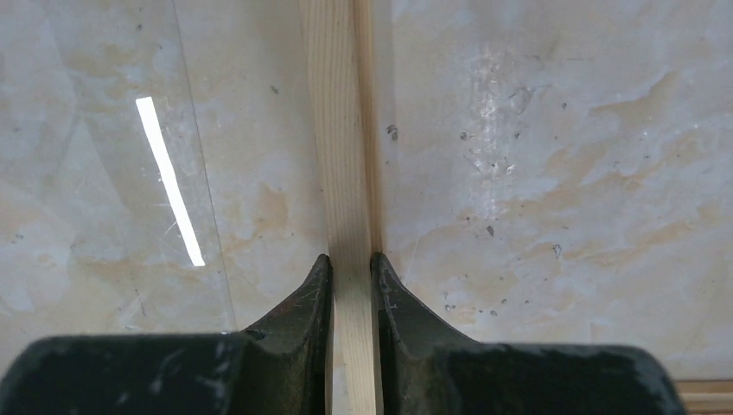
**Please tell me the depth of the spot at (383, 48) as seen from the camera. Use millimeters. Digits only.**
125

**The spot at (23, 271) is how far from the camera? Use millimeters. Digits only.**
168

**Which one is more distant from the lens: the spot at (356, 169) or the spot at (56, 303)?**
spot at (56, 303)

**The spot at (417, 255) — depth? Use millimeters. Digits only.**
158

